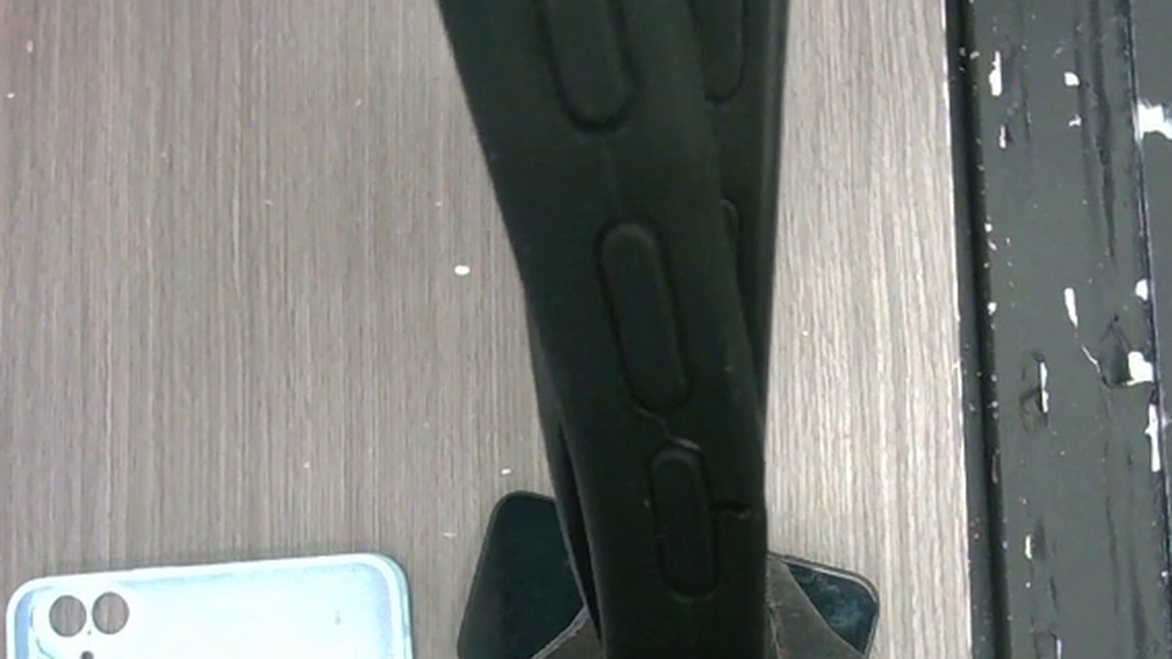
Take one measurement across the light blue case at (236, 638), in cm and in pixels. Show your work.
Physical size: about 15.8 cm
Opposite edges: (9, 638), (410, 638)
Size in pixels = 410 - 9 = 401 px
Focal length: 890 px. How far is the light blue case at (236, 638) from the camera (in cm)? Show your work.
Distance from the camera = focal length * physical size / size in pixels = 890 * 15.8 / 401 = 35.1 cm
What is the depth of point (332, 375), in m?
0.34
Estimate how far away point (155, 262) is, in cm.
35.2
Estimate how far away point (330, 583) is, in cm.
33.5
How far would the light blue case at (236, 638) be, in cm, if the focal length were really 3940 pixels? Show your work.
Distance from the camera = focal length * physical size / size in pixels = 3940 * 15.8 / 401 = 155.2 cm
